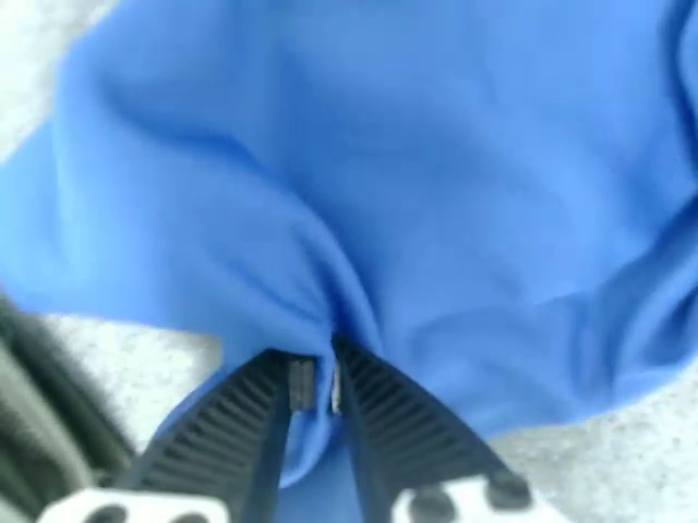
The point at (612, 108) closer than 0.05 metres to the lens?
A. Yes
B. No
B.
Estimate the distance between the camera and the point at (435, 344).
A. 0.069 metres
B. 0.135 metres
B.
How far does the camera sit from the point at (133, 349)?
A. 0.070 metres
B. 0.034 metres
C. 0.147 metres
C.
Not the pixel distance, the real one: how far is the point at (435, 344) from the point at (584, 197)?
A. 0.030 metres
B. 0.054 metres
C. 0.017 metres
B.
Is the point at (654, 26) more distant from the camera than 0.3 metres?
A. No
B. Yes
A.
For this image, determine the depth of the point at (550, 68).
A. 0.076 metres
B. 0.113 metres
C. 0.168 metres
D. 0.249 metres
B.
